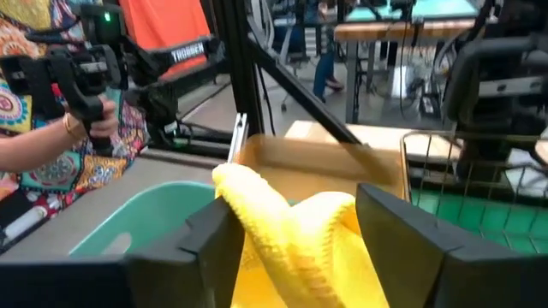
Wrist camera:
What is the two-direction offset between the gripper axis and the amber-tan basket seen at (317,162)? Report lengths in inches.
Right 2.5 in / down 4.8 in
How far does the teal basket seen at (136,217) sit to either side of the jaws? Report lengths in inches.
Left 6.4 in
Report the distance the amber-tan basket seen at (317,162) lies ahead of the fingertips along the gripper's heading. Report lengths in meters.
About 0.331 m
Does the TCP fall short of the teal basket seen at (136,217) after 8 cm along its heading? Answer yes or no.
Yes
